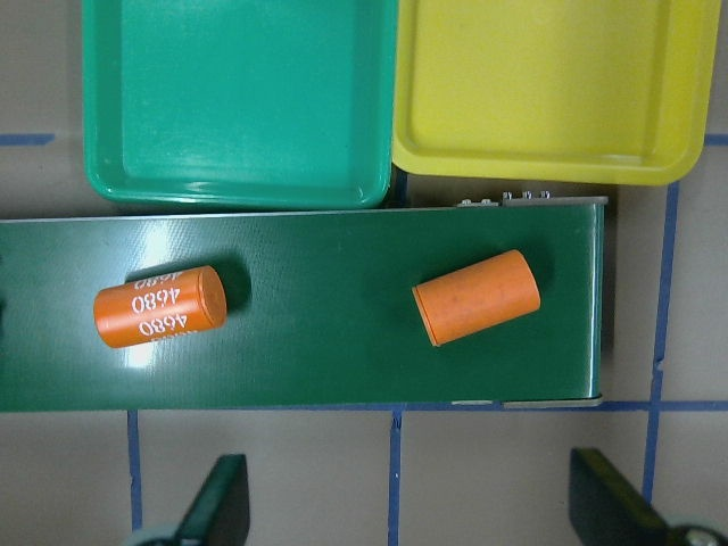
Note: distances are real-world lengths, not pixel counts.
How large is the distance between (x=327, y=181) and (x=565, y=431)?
31.5 cm

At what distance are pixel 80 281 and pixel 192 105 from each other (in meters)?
0.171

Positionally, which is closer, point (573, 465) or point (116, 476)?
point (573, 465)

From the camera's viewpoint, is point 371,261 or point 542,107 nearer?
point 371,261

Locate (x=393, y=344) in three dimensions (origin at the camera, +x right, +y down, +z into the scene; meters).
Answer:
(0.020, 0.055, 0.407)

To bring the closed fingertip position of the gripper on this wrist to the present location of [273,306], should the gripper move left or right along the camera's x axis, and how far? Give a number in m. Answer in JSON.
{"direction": "left", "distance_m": 0.083}

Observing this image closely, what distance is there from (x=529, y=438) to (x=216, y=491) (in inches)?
16.62

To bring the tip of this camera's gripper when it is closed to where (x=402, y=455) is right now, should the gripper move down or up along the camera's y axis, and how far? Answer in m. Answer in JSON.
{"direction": "down", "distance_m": 0.112}

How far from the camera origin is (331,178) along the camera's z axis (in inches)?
17.87

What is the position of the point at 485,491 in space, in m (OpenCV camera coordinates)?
(0.111, 0.205, 0.496)

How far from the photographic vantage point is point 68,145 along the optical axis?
1.499 ft

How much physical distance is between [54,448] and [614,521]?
521 millimetres

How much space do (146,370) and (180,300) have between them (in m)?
0.079

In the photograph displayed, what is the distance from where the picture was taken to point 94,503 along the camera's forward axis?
1.638 ft

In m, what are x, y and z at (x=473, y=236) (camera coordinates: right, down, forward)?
(0.081, -0.028, 0.399)

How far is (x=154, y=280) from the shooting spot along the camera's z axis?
0.380 m

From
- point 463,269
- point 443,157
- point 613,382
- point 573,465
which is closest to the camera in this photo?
point 573,465

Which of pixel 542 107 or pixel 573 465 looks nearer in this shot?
pixel 573 465

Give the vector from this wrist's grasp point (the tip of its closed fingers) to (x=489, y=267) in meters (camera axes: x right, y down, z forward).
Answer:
(0.078, -0.061, 0.224)

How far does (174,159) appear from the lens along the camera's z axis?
45.4 centimetres

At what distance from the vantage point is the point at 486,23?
44.1 centimetres

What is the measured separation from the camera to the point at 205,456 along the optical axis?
1.615ft

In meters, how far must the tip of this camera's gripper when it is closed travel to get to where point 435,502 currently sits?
0.376

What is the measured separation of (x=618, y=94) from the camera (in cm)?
44.8

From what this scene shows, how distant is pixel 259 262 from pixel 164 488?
10.09 inches

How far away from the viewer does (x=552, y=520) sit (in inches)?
19.68

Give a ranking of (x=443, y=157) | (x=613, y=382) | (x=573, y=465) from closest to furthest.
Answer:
(x=573, y=465), (x=443, y=157), (x=613, y=382)
